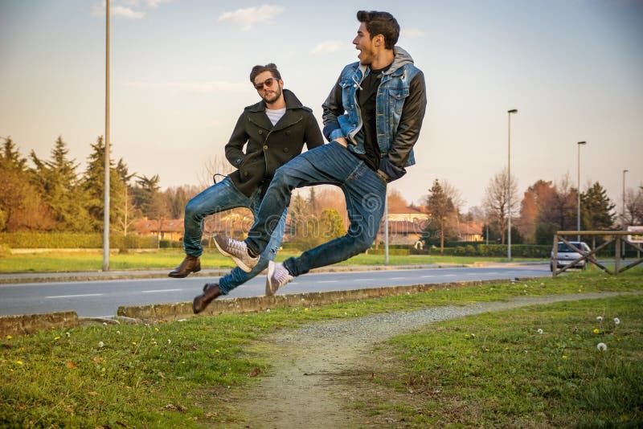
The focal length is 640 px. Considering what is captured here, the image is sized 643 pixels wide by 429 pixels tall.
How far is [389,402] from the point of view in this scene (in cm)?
931

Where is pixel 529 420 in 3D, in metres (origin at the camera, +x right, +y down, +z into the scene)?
(2.50, 2.49, 7.66)

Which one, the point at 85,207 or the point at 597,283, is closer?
the point at 597,283

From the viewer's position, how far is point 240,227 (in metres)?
4.29

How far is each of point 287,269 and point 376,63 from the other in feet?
3.53

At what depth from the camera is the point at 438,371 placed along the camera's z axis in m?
10.6

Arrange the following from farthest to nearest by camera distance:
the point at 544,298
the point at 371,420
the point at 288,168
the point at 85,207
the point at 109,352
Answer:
the point at 85,207 → the point at 544,298 → the point at 109,352 → the point at 371,420 → the point at 288,168

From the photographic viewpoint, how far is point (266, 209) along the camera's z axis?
278cm

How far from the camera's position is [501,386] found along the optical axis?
9.23 meters

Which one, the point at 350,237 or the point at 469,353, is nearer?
the point at 350,237

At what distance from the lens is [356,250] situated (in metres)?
3.01

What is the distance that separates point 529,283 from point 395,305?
11.0 m

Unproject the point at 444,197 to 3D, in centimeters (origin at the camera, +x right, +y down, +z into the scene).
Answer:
(1436, -201, 7394)

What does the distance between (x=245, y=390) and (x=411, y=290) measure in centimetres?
1521

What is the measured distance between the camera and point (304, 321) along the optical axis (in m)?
16.5

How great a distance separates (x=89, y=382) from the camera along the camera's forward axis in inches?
341

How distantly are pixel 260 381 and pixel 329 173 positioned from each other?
27.2ft

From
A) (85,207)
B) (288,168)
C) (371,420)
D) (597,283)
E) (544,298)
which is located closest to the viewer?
(288,168)

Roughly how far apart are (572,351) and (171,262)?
3046 cm

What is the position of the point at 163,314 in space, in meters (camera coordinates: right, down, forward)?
(-3.75, 2.38, 15.09)

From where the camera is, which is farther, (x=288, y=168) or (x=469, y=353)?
(x=469, y=353)

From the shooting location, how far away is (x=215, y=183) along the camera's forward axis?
3.04 metres

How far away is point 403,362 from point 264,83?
382 inches
